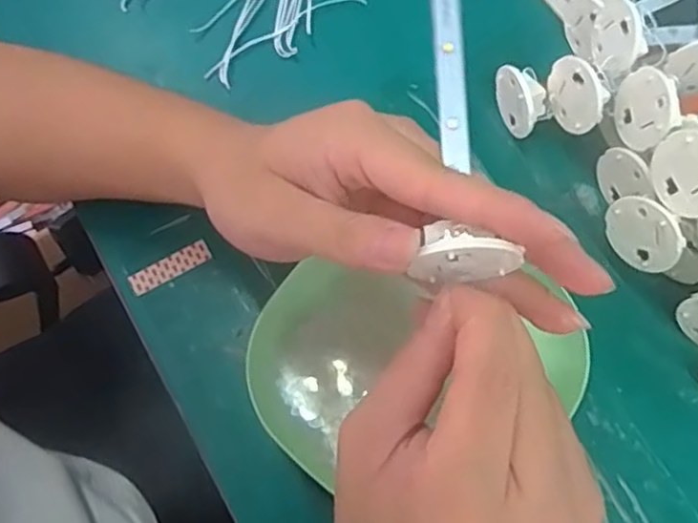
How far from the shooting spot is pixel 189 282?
35.3 cm

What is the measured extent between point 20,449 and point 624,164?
0.41 meters

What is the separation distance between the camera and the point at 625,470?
1.036 feet

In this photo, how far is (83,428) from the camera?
0.55 m

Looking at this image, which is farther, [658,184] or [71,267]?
[71,267]

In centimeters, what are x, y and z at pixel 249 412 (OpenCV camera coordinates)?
(-5.0, 7.5, 32.6)

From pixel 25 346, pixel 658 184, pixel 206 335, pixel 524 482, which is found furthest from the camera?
pixel 25 346

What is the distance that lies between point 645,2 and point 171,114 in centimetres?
27.7

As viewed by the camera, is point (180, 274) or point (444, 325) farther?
point (180, 274)

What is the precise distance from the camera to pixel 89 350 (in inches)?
22.30

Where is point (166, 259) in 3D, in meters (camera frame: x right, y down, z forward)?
(-0.099, -0.001, 0.354)

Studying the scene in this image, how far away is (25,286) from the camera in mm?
537

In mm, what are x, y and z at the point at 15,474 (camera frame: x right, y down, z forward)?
(-216, 138, 423)

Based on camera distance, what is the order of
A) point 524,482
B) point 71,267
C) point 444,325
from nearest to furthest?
point 524,482 → point 444,325 → point 71,267

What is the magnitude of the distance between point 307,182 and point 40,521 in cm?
33.3

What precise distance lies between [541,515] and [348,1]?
318 millimetres

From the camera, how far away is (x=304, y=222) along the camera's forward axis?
0.22 meters

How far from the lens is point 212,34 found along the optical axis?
40.0 centimetres

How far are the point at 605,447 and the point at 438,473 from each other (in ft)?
0.58

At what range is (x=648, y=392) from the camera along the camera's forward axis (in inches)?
12.89

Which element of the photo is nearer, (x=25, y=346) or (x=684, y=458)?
(x=684, y=458)

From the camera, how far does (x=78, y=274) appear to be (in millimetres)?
775

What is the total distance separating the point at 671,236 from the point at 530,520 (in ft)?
0.57
